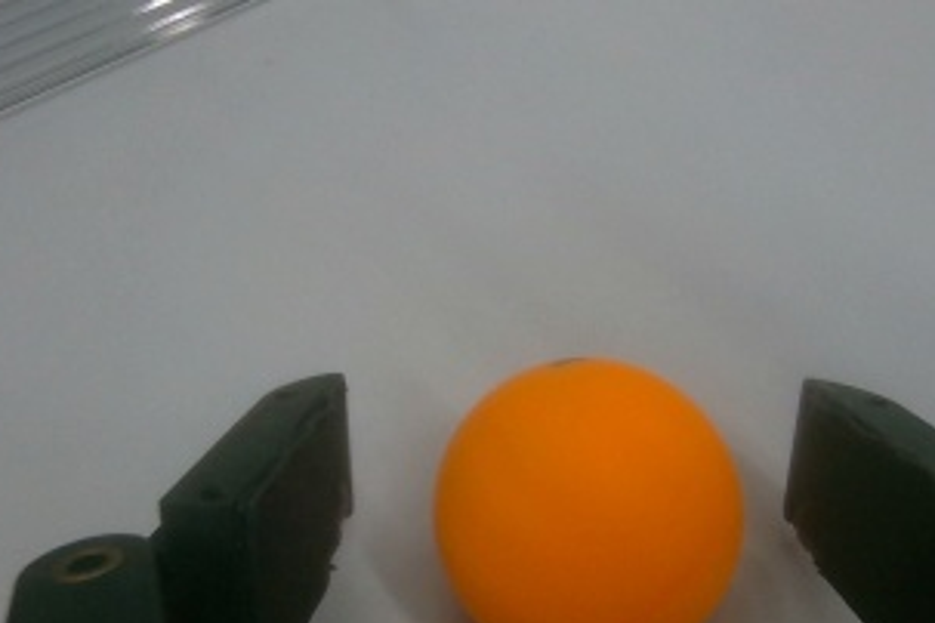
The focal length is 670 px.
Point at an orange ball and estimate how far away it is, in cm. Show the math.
Pixel: (587, 513)
Opposite edges: (436, 516), (742, 516)
Size in the image = 742 - 436 = 306 px
True size ≈ 3.9 cm
Distance from the camera = focal length * true size / size in the image = 670 * 3.9 / 306 = 8.5 cm
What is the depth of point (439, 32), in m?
0.19
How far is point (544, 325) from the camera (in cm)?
13.5
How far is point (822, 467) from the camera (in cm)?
8.5
